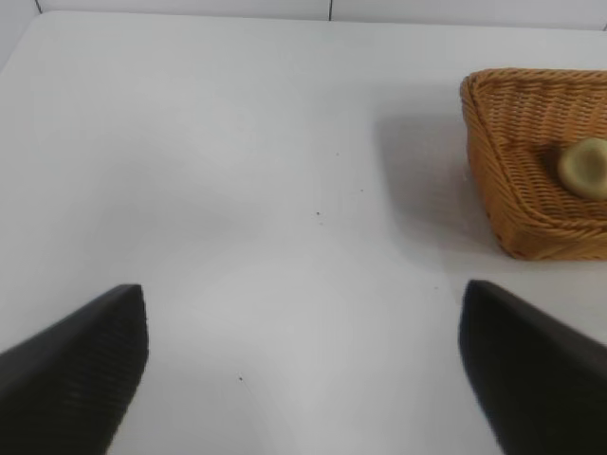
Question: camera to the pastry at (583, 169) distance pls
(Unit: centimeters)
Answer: 46.2 centimeters

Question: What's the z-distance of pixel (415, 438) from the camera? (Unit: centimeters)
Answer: 33.8 centimeters

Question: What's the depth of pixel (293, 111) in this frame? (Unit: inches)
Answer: 21.6 inches

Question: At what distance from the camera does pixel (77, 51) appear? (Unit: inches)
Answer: 23.4 inches

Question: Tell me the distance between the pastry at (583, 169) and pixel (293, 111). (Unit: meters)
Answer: 0.297 meters

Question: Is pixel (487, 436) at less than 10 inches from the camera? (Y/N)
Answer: N

